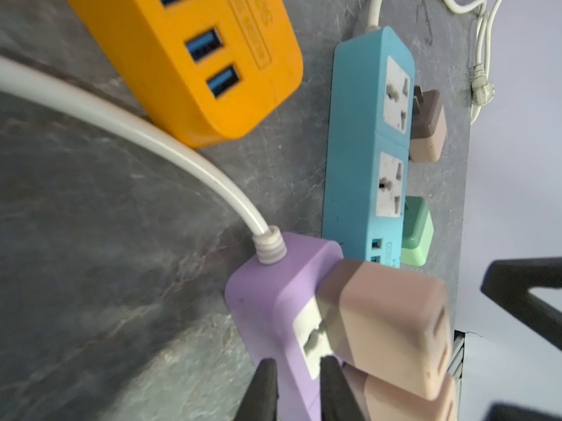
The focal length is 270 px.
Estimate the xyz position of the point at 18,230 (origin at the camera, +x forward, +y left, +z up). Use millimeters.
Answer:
(75, 69, -5)

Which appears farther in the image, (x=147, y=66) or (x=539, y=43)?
(x=539, y=43)

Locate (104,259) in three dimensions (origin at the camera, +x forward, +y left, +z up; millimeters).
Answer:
(89, 56, -15)

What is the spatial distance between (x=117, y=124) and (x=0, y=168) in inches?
1.13

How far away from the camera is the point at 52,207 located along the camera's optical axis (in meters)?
0.079

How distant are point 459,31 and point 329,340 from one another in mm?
419

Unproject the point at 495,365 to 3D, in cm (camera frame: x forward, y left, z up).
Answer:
(48.8, -40.5, -27.5)

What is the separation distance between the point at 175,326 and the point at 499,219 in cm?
53.7

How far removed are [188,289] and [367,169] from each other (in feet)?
0.341

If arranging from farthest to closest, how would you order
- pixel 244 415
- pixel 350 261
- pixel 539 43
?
1. pixel 539 43
2. pixel 350 261
3. pixel 244 415

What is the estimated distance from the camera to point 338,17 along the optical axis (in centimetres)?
16.7

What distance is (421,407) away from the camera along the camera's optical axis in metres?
0.105

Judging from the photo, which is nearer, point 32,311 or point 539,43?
point 32,311

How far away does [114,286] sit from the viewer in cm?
9.1

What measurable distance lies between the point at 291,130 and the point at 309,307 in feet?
0.273

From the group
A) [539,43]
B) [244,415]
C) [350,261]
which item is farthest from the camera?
[539,43]

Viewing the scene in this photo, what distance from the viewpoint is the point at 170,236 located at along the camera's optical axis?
4.04 inches

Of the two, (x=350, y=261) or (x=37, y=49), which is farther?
(x=350, y=261)

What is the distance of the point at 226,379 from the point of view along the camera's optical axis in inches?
4.84

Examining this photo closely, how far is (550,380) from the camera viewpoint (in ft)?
1.443

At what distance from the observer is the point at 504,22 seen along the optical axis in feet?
1.415

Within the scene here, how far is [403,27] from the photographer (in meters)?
0.231
